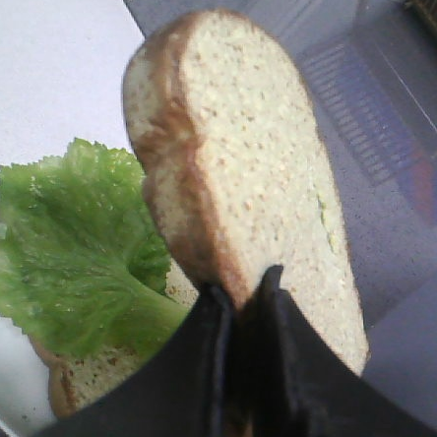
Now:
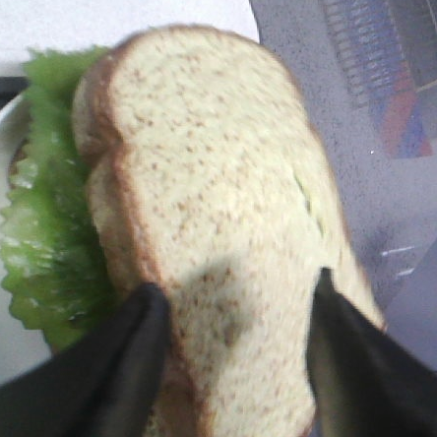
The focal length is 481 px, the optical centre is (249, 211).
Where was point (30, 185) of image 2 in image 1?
[4, 236]
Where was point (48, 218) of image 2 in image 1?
[16, 258]
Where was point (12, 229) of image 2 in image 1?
out of view
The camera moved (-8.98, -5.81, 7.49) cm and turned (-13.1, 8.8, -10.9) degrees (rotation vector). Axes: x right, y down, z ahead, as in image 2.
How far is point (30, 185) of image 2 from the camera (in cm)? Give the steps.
Match in image 1: (4, 236)
Lens distortion: small
With the camera's turn undone = (4, 236) rotated by (13.1, -8.8, 10.9) degrees = (-95, 61)
Shift in x = -95 - 30 = -125 px
Pixels from centre = -95 - 249 = -344 px
Depth = (focal length * move right - pixels from centre * move ahead) / shift = (481 * (-8.98) - (-344) * 7.49) / (-125) = (-4319.38 - (-2576.56)) / (-125) = -1742.82 / (-125) = 13.9 cm
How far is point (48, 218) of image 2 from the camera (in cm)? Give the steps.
Match in image 1: (16, 258)
Lens distortion: small
With the camera's turn undone = (16, 258) rotated by (13.1, -8.8, 10.9) degrees = (-82, 89)
Shift in x = -82 - 48 = -130 px
Pixels from centre = -82 - 249 = -331 px
Depth = (focal length * move right - pixels from centre * move ahead) / shift = (481 * (-8.98) - (-331) * 7.49) / (-130) = (-4319.38 - (-2479.19)) / (-130) = -1840.19 / (-130) = 14.2 cm
